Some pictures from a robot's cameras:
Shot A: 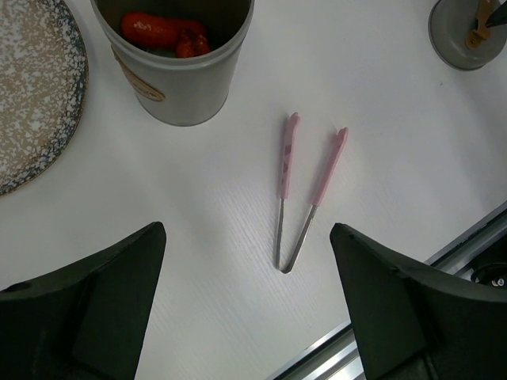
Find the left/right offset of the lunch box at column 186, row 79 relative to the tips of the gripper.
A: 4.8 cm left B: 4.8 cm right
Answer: A
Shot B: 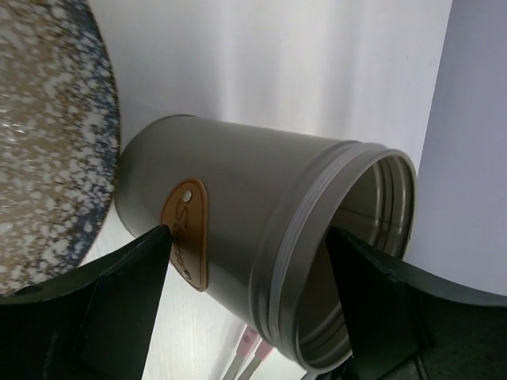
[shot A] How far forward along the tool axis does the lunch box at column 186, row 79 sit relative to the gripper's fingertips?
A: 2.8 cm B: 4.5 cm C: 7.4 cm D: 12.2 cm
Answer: D
